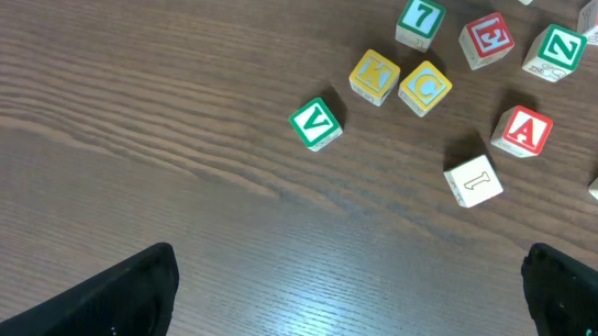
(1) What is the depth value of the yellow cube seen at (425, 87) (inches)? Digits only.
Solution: 11
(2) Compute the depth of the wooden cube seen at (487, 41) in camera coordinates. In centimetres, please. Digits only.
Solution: 27
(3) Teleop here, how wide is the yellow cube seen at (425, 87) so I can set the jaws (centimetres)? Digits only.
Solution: 3
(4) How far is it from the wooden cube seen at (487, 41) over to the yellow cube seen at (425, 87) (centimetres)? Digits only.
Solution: 6
